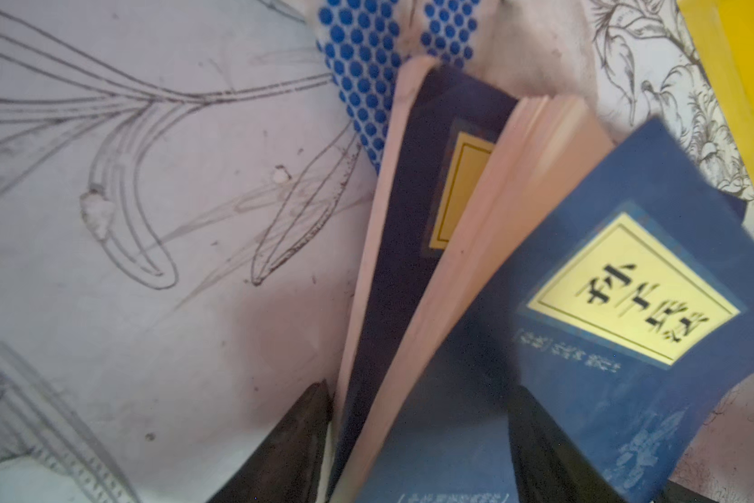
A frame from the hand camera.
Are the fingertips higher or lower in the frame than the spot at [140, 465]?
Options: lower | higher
higher

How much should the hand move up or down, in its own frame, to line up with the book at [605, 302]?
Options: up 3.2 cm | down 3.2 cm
up 3.2 cm

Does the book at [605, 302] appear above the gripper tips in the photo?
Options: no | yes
yes

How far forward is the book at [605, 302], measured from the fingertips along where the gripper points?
0.6 cm

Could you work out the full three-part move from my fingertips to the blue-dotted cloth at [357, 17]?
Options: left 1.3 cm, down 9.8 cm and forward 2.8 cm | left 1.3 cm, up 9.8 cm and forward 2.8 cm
left 1.3 cm, up 9.8 cm and forward 2.8 cm

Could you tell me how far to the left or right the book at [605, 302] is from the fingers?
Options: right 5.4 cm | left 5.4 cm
right 5.4 cm

